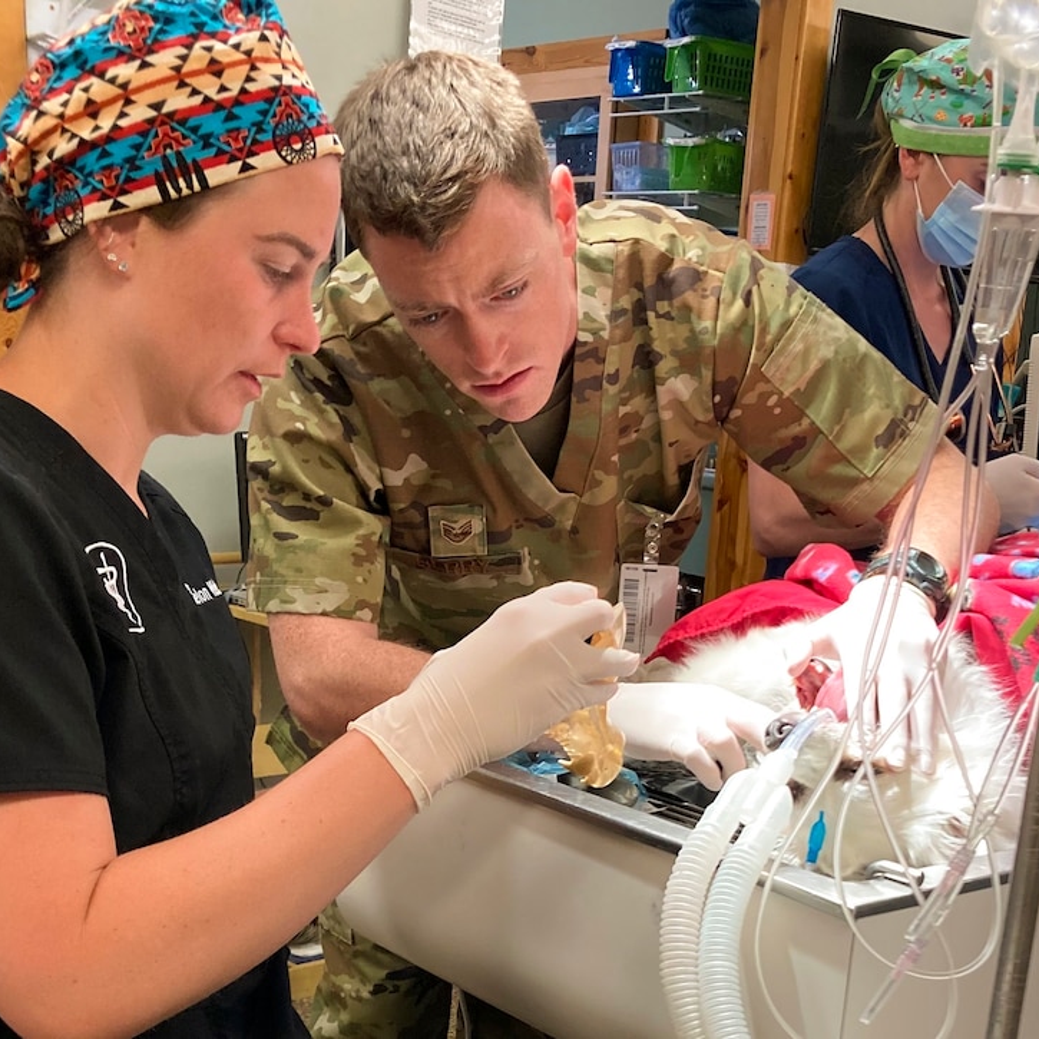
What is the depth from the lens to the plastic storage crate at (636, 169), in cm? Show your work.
Edge pixels: (611, 165), (667, 165)
Physical span across the view ≈ 16.5 cm
Span in the image = 667 - 611 = 56 px
Focal length ≈ 1150 px
Depth = focal length · physical span / span in the image = 1150 · 16.5 / 56 = 338.8 cm
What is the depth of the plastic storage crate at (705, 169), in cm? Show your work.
Edge pixels: (667, 166), (744, 166)
Physical span across the view ≈ 21.4 cm
Span in the image = 744 - 667 = 77 px
Depth = focal length · physical span / span in the image = 1150 · 21.4 / 77 = 319.6 cm
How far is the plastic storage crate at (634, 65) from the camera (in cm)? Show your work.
Edge pixels: (608, 69), (665, 69)
Physical span across the view ≈ 16.0 cm
Span in the image = 665 - 608 = 57 px
Depth = focal length · physical span / span in the image = 1150 · 16.0 / 57 = 322.8 cm
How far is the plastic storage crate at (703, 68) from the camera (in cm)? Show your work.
Edge pixels: (665, 62), (753, 72)
Physical span across the view ≈ 23.7 cm
Span in the image = √((753 - 665)² + (72 - 62)²) = 89 px
Depth = focal length · physical span / span in the image = 1150 · 23.7 / 89 = 306.2 cm
